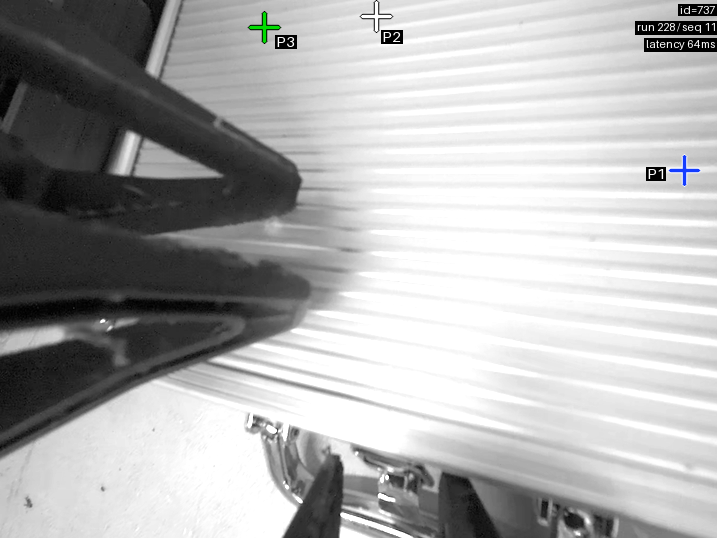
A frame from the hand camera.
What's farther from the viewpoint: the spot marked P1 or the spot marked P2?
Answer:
spot marked P2
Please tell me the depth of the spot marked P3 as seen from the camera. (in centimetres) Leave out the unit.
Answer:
13.0
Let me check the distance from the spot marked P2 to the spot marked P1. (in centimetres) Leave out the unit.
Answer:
9.1
